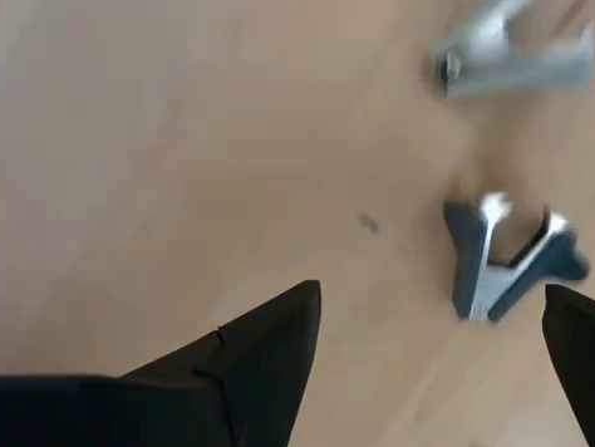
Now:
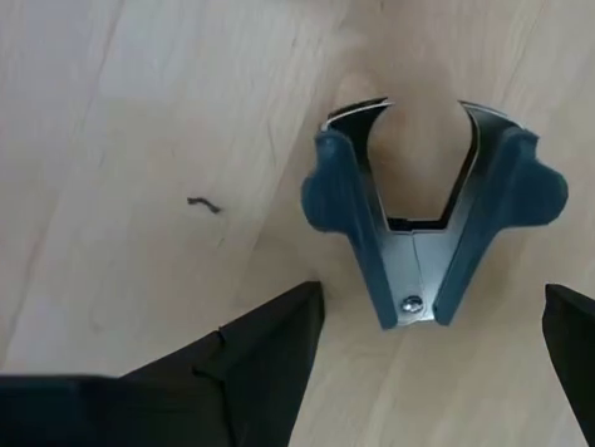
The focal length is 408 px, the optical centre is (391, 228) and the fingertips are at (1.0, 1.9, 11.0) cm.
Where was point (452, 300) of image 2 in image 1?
[501, 311]
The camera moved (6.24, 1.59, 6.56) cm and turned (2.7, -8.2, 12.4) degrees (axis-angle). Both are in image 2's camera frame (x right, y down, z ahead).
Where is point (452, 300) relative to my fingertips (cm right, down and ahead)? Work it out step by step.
Same point in image 1: (501, 311)
Lens distortion: small
Without the rotation = (501, 311) rotated by (-2.7, 8.2, -12.4) degrees = (586, 302)
Parallax in x = 586 - 452 = 134 px
Pixels from centre = 586 - 391 = 195 px
Depth = (focal length * move right - pixels from centre * move ahead) / parallax = (408 * 6.24 - 195 * 6.56) / 134 = (2545.92 - 1279.2) / 134 = 1266.72 / 134 = 9.5 cm
Right of the camera = (x - centre x) * depth / focal length = (452 - 391) * 9.5 / 408 = 1.4 cm
Down from the camera = (y - centre y) * depth / focal length = (300 - 228) * 9.5 / 408 = 1.7 cm
From the fingertips = (right, down, depth) - fingertips = (1.4, 1.7, 9.5) - (1.0, 1.9, 11.0) = (0.4, -0.2, -1.5) cm
Would closing now pinch that exact spot? yes
